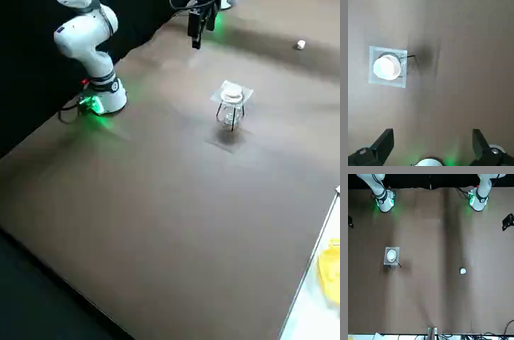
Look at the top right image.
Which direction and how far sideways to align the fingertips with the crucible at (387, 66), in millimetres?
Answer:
170mm left to line up with the crucible at (387, 66).
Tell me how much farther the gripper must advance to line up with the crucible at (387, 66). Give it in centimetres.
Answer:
Close to 29.5cm.
